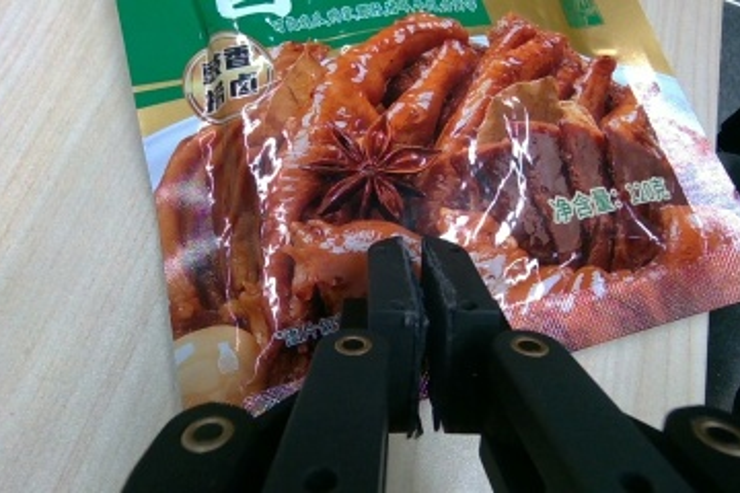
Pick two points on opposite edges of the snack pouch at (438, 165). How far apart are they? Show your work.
Physical size: about 16.0 cm
Edge pixels: (158, 211), (697, 123)
Size in the image = sqrt((697 - 158)^2 + (211 - 123)^2) = 546 px
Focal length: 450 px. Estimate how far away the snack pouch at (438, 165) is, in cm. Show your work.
Distance = focal length * physical size / size in the image = 450 * 16.0 / 546 = 13.2 cm
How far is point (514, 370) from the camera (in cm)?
6.4
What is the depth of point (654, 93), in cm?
13.9
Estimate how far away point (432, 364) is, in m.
0.08
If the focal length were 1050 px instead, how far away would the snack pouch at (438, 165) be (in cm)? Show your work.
Distance = focal length * physical size / size in the image = 1050 * 16.0 / 546 = 30.8 cm
